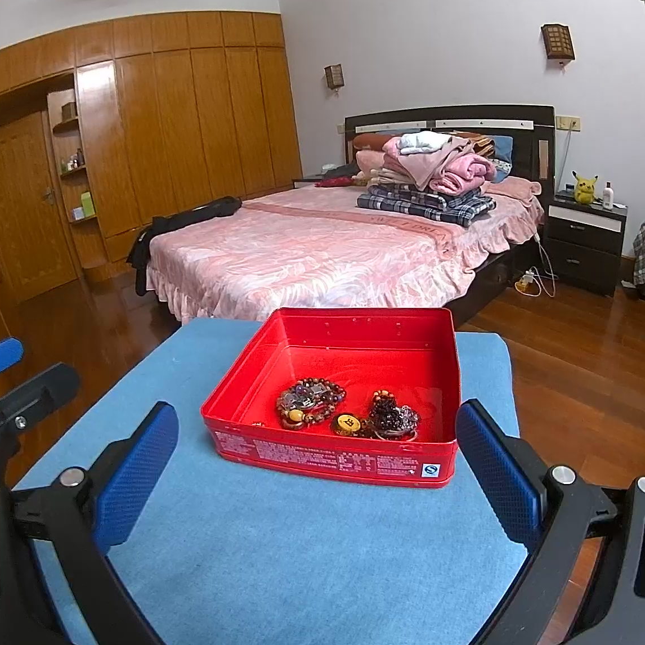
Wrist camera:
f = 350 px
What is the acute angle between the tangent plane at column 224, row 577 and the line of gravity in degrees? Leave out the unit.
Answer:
90
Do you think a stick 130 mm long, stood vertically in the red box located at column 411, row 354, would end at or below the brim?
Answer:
No.
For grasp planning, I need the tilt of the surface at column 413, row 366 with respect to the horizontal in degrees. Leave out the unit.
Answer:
4
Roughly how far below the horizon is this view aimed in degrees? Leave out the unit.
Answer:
29
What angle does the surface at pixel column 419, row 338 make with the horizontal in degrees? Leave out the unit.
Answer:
89
